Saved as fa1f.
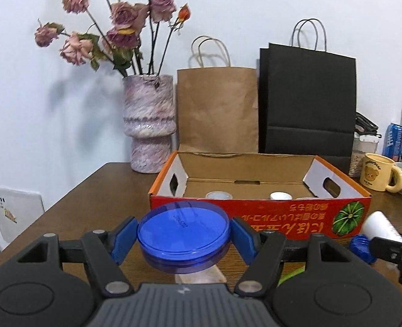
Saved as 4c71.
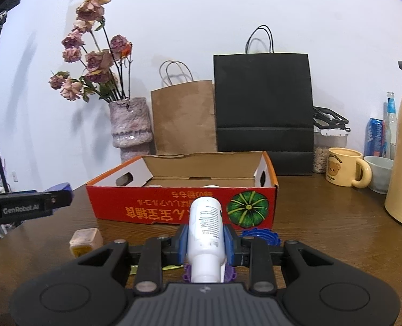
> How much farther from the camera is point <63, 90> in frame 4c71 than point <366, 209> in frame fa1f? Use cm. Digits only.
18.9
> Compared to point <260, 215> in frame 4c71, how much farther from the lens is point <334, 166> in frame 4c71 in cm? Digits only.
13.2
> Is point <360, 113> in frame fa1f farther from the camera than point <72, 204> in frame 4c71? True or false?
True
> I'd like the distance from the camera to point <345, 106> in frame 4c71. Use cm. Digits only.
50.0
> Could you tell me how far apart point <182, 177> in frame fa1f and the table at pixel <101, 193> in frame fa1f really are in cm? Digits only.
17.2
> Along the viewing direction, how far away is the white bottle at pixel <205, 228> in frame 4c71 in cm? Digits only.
12.2
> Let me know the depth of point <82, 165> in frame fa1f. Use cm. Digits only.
68.2
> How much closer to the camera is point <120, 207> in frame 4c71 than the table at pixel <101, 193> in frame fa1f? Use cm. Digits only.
12.1
